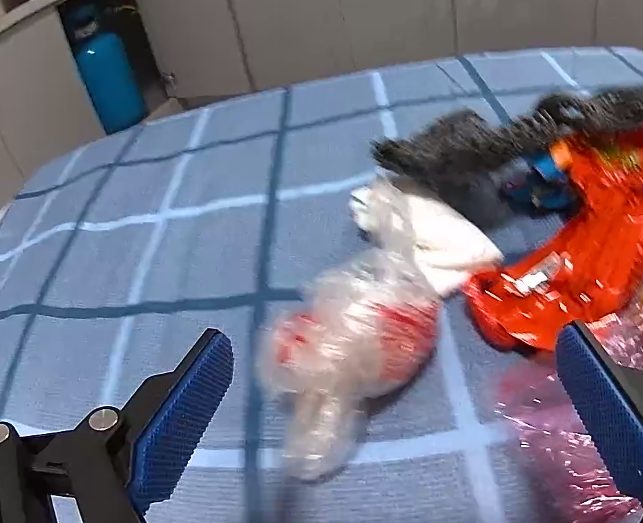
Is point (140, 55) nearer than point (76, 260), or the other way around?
point (76, 260)

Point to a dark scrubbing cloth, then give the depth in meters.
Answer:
[505,145], 0.230 meters

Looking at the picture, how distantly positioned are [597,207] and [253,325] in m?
0.21

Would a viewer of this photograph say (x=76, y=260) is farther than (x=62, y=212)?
No

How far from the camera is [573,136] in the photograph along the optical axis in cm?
23.6

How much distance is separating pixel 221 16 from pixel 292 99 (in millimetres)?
1234

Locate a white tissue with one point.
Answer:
[430, 229]

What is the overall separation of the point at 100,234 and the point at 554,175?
1.253 ft

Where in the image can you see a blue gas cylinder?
[108, 77]

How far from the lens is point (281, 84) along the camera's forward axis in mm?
1528

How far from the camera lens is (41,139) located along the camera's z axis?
125.4cm

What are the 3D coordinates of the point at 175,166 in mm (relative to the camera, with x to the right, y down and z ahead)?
(-155, -94, 422)

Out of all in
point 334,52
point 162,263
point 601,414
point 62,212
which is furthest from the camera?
point 334,52

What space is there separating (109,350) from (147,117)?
179.8cm

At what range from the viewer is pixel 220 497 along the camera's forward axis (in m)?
0.18

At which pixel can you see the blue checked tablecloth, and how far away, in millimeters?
(132,257), 333 millimeters

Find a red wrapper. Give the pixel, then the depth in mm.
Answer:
[589, 242], 196 mm

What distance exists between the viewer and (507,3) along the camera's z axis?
96.2cm

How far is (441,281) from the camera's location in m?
0.23

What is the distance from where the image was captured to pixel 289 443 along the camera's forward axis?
179 mm

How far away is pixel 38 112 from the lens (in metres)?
1.21

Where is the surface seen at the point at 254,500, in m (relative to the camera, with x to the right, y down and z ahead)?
(-0.036, 0.115, 0.181)
